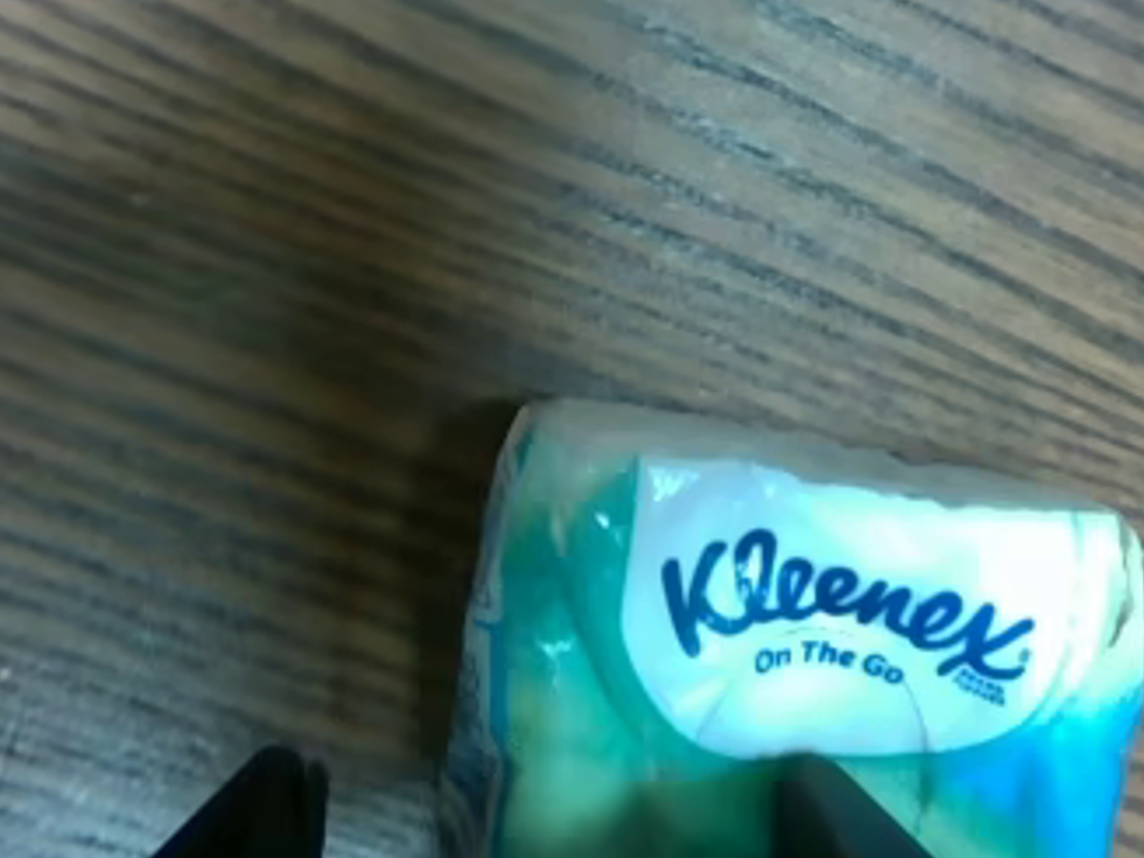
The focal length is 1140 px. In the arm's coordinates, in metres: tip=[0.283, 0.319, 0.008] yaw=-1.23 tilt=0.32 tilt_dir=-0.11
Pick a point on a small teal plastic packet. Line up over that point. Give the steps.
Small teal plastic packet: at (764, 593)
Going straight down, the gripper lands at: (576, 814)
Offset right in the image ≈ 0.013 m
Offset up in the image ≈ 0.022 m
Image right, in the arm's axes = (cos(yaw), sin(yaw)) = (cos(-1.23), sin(-1.23)) = (0.334, -0.942)
Image up, in the arm's axes = (-sin(yaw), cos(yaw)) = (0.942, 0.334)
Move = offset right · image right + offset up · image up = 0.013 · (0.334, -0.942) + 0.022 · (0.942, 0.334) = (0.025, -0.005) m
Goal = tip + move = (0.283, 0.319) + (0.025, -0.005) = (0.308, 0.314) m
Length of the move = √(0.025² + (-0.005)²) = 0.025 m
Lined up before moving (within 0.02 m)? 0.025 ≥ 0.02, so no
